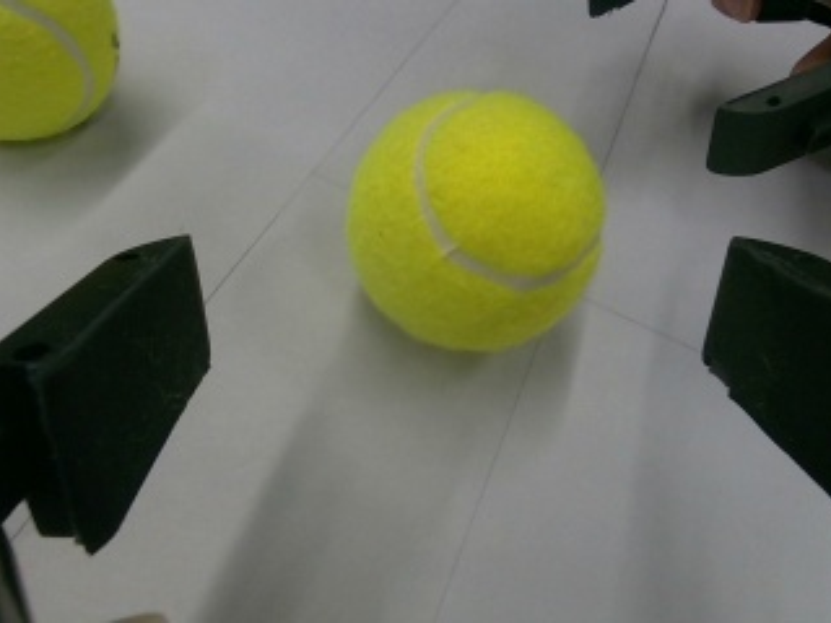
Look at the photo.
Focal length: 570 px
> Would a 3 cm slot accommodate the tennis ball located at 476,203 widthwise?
No.
